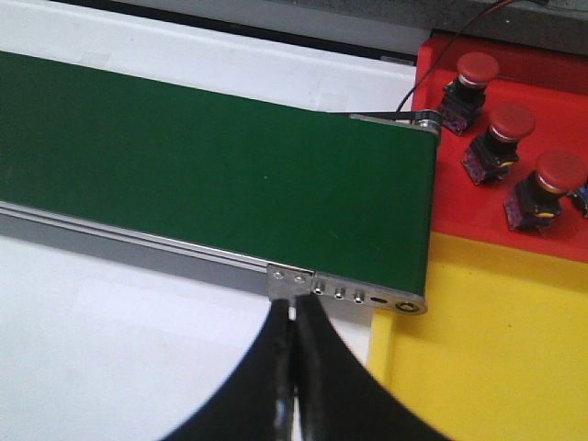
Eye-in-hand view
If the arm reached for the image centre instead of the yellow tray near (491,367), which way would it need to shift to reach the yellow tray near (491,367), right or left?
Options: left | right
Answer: right
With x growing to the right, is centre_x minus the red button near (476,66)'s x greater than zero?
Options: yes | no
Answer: no
